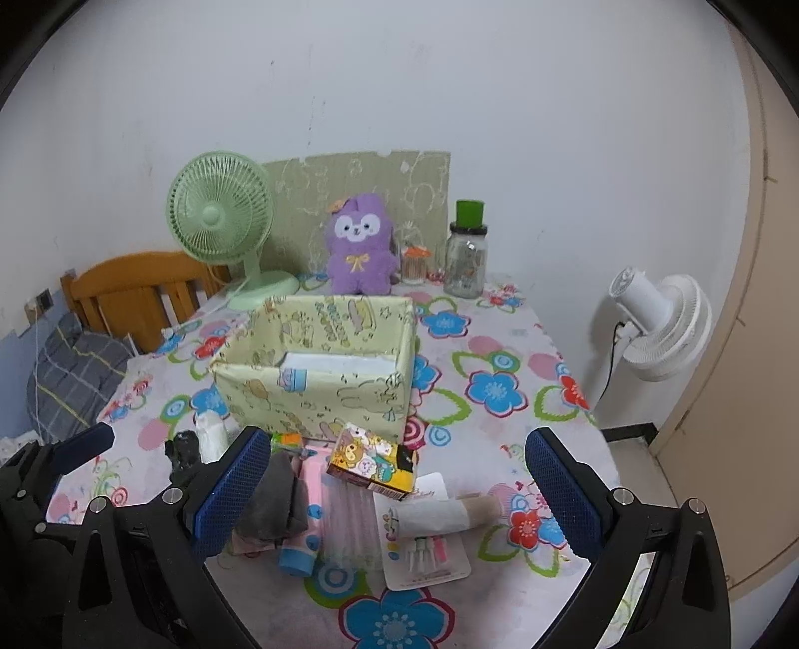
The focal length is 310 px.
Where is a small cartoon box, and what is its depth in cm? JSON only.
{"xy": [378, 465], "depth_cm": 25.0}
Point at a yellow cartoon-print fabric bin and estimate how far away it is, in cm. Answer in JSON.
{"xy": [312, 404], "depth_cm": 27.6}
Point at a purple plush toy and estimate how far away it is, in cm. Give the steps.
Position in the image: (362, 262)
Edges: (327, 244), (390, 243)
Apparent size = √((390 - 327)² + (244 - 243)²) = 63 px
Real size ≈ 12.6 cm
Depth = focal length × real size / apparent size = 310 × 12.6 / 63 = 62.0 cm
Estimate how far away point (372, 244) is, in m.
0.570
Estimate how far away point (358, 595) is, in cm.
17.8
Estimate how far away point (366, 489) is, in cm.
25.6
